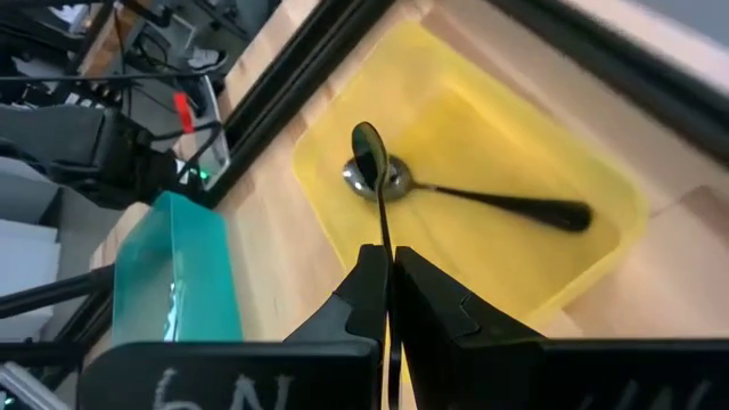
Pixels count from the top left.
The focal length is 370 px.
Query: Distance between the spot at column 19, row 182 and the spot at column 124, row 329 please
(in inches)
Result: 201.2 inches.
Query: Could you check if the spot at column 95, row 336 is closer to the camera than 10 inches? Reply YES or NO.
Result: NO.
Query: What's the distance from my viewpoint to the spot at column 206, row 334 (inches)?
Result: 12.6 inches.
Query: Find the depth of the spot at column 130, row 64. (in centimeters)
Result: 129.3 centimeters.
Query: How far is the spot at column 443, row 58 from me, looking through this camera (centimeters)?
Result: 24.7 centimeters.
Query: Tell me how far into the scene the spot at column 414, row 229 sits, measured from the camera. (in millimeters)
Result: 263 millimeters.
